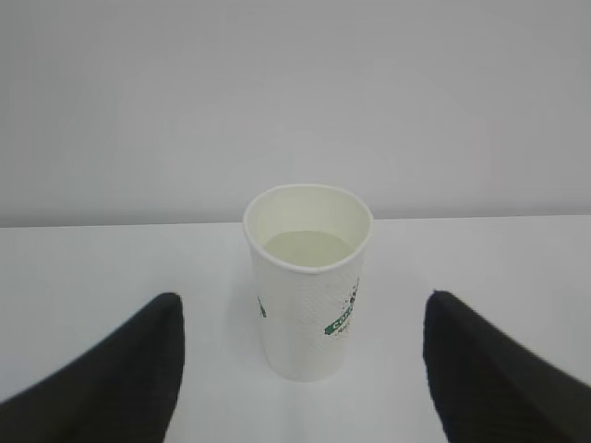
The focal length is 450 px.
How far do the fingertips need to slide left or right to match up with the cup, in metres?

0.005 m to the right

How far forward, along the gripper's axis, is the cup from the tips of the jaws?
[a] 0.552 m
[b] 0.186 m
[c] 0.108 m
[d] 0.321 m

[c] 0.108 m

